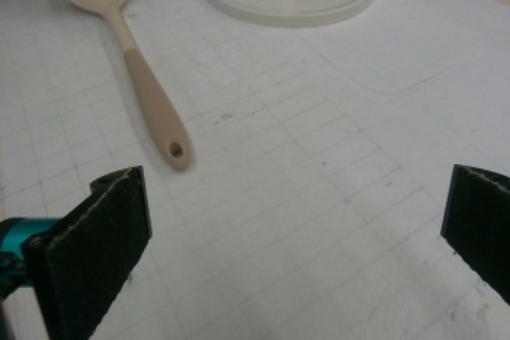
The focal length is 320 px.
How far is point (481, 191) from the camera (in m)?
0.08
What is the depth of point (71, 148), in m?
0.23
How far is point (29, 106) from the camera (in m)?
0.25
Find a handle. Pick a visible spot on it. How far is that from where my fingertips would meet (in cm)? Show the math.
Where the fingertips would meet: at (285, 189), depth: about 11.2 cm
Handle: at (164, 124), depth: about 21.9 cm
Ahead = object depth - fingertip depth = 21.9 - 11.2 = 10.7 cm
Right of the fingertips: about -7.5 cm
Down from the fingertips: about -3.8 cm
Total distance = sqrt(ahead^2 + right^2 + down^2) = sqrt(10.7^2 + (-7.5)^2 + (-3.8)^2) = 13.6 cm
